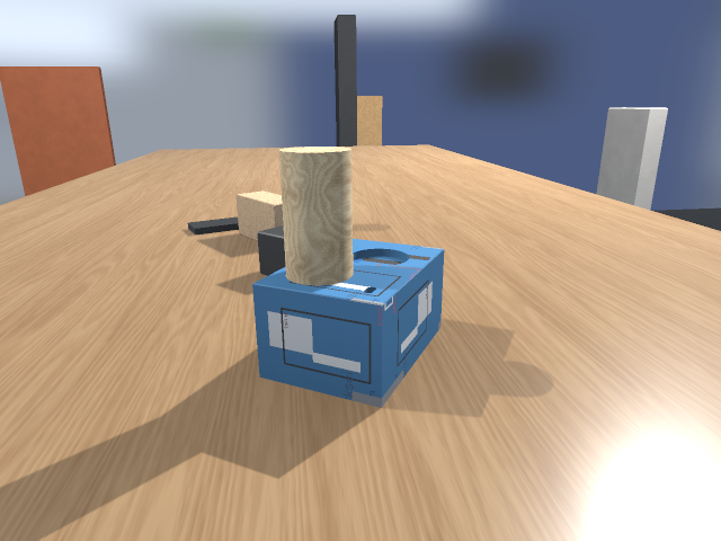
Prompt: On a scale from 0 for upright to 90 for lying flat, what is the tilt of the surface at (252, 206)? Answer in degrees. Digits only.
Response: 1

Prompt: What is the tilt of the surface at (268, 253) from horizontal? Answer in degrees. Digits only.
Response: 90

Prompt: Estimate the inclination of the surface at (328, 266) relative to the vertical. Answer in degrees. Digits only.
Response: 0

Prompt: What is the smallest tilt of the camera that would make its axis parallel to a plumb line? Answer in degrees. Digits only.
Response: 72

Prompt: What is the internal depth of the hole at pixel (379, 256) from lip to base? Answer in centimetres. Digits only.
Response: 0.5

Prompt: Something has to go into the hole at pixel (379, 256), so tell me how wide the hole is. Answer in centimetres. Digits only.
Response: 3.2

